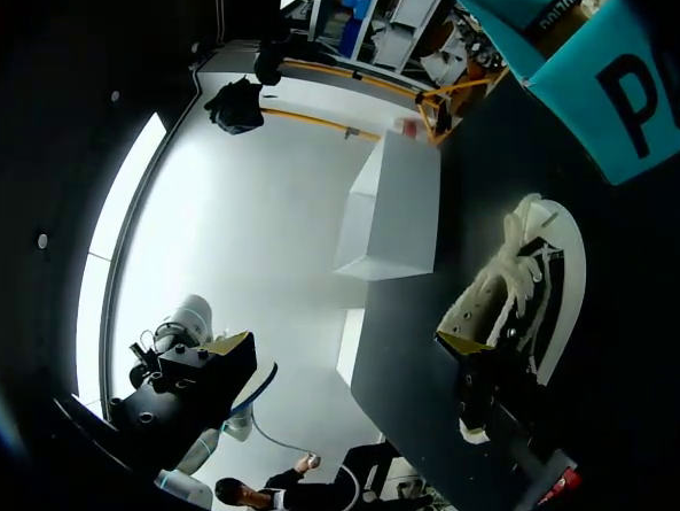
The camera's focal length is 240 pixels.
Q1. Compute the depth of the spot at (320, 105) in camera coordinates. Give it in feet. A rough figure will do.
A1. 7 ft.

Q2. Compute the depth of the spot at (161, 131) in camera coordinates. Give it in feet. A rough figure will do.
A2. 4 ft.

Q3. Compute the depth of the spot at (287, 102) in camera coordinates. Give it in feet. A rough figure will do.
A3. 7 ft.

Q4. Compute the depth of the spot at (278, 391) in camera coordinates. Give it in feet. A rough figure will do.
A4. 5 ft.

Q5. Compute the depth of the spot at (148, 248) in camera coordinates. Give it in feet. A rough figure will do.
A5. 5 ft.

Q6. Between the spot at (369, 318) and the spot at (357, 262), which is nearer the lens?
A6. The spot at (357, 262).

